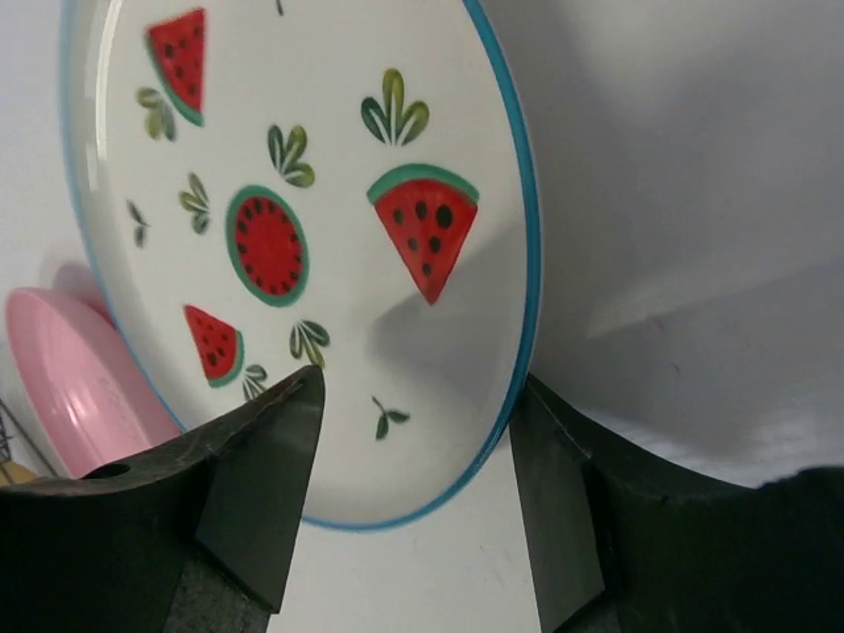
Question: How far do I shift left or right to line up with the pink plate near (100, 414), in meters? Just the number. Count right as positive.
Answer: -0.239

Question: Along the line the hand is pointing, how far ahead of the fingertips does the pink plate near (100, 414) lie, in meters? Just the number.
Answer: 0.102

